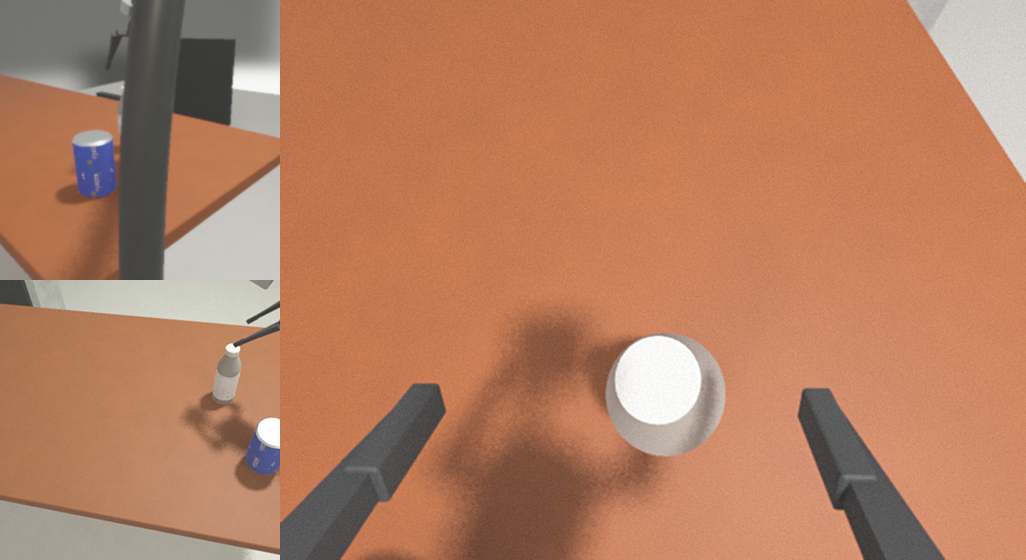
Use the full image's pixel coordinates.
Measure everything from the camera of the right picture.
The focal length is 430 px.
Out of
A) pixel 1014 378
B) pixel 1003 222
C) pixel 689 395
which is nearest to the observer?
pixel 689 395

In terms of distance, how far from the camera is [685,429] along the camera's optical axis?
17.4 centimetres

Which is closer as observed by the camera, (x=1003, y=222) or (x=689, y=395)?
(x=689, y=395)

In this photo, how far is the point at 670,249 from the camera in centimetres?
34.0

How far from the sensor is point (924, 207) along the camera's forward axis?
334 millimetres

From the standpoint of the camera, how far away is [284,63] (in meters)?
0.44

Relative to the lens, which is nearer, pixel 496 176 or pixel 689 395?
pixel 689 395

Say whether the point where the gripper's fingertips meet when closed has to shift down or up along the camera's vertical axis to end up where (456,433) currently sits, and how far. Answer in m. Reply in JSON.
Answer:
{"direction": "down", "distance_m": 0.079}

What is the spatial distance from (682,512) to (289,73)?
1.798ft

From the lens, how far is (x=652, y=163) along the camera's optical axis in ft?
1.21

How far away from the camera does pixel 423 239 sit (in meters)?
0.36

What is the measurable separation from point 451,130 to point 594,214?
16.4 cm

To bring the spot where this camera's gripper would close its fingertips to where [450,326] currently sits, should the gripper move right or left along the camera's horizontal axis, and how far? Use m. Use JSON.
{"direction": "left", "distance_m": 0.147}

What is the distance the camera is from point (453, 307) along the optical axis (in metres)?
0.34

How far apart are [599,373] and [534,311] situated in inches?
2.74

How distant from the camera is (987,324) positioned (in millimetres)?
301

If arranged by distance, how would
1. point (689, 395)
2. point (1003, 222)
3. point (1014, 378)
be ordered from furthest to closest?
1. point (1003, 222)
2. point (1014, 378)
3. point (689, 395)

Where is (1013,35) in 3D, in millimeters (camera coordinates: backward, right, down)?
(-1516, 1257, -851)

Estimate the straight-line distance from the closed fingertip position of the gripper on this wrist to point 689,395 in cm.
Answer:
5.0

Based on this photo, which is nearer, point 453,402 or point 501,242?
point 453,402

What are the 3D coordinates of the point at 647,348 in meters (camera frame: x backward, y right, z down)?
(-0.156, -0.002, 0.024)

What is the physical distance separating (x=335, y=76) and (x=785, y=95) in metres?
0.43

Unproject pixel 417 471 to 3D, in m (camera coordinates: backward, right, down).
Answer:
(-0.300, -0.162, 0.131)

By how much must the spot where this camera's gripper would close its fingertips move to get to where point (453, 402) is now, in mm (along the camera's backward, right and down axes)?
(-209, -135, 59)

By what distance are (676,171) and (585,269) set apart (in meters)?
0.11

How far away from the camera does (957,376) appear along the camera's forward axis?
0.29m

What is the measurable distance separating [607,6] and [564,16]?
1.78 inches
